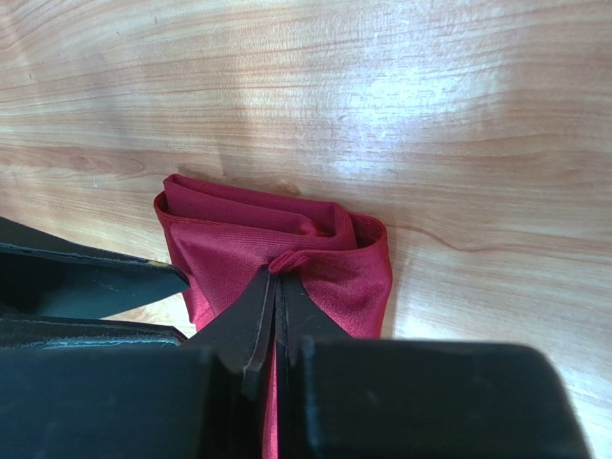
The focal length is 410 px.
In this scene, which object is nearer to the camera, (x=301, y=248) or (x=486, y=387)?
(x=486, y=387)

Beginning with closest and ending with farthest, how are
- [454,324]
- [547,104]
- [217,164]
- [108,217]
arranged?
[547,104], [454,324], [217,164], [108,217]

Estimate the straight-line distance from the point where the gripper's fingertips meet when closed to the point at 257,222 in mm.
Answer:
20

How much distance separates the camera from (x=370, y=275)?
0.442 ft

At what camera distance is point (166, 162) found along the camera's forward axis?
0.588 feet

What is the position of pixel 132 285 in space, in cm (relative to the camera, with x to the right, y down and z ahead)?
(-6.8, 2.2, 15.6)

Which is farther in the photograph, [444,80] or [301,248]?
[301,248]

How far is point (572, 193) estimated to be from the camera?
0.342 feet

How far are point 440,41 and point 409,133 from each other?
2.5cm

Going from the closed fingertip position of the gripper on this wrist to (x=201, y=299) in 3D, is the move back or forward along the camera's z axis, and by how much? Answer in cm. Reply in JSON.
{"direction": "forward", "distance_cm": 2.2}

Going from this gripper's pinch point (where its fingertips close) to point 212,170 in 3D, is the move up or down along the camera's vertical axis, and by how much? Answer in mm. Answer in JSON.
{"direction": "up", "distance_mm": 41}

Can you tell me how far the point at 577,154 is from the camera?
0.100 m

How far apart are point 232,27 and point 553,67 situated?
0.091 m

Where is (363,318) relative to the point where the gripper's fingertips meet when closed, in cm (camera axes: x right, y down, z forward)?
(3.1, 1.3, -0.9)

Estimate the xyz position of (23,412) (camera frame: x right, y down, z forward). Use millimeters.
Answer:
(-22, 14, 30)

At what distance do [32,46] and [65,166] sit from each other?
6.6 cm

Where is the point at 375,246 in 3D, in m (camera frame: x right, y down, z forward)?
(0.021, 0.005, 0.131)

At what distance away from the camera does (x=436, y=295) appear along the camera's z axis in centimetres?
13.9

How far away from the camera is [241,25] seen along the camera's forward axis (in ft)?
0.421

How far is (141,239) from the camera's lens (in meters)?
0.223

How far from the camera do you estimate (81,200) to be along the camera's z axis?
0.782 ft

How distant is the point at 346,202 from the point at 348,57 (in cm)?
4.6

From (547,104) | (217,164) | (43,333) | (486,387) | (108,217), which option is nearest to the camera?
(486,387)

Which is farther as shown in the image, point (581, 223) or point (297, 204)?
point (297, 204)

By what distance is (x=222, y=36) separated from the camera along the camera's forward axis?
0.440 feet

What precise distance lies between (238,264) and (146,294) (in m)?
0.046

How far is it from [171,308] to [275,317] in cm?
15.8
